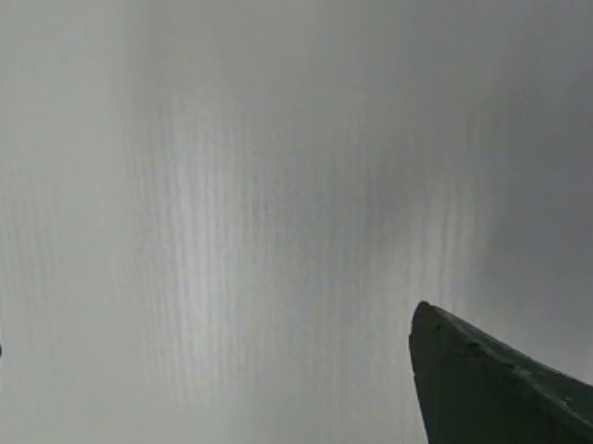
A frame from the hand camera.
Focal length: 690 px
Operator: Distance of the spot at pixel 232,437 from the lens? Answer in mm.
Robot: 228 mm
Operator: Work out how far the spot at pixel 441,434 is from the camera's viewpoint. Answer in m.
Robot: 0.134 m
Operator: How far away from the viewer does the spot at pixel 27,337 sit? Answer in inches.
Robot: 10.3 in
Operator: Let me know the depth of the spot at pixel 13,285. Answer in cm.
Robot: 25.9 cm
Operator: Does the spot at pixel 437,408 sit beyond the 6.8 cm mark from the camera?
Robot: yes
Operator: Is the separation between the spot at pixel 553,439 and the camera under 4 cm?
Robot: no
